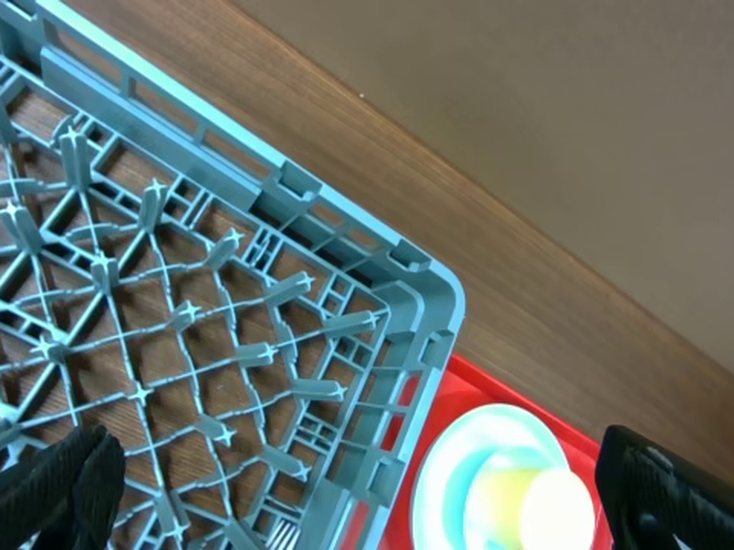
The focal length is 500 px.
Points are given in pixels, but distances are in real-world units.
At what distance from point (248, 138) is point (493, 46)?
0.681 feet

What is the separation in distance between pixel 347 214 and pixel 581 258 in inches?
14.03

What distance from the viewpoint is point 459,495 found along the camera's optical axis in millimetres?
405

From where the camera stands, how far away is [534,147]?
1.506ft

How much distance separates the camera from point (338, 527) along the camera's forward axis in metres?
0.326

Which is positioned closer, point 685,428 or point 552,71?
point 552,71

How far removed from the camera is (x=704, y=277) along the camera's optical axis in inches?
20.68

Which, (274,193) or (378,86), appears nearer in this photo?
(274,193)

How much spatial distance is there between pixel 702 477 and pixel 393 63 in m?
0.424

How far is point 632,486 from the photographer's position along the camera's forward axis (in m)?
0.083

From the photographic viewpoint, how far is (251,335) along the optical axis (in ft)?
1.258

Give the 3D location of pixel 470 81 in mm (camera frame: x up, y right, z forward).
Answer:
(165, 88, 423)

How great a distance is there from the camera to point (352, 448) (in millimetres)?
369

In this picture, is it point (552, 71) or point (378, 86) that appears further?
point (378, 86)

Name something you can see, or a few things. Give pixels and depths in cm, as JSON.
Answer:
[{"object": "plain brown wall", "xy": [635, 124], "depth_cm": 39.6}]

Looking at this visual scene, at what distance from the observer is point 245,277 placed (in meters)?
0.387

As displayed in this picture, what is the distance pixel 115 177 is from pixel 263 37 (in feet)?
0.645

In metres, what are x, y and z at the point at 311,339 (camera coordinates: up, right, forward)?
(-0.053, -0.045, 0.401)
